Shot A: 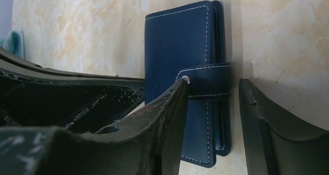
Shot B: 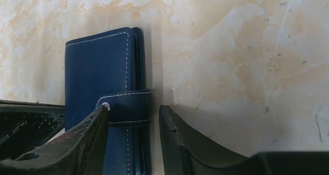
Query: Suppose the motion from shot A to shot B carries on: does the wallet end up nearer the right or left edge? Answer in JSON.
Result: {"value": "left"}
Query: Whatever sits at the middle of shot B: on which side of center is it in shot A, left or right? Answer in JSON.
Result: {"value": "right"}
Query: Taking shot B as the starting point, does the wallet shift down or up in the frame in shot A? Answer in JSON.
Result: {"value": "up"}
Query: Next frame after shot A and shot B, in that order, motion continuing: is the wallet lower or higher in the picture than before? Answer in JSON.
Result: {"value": "lower"}
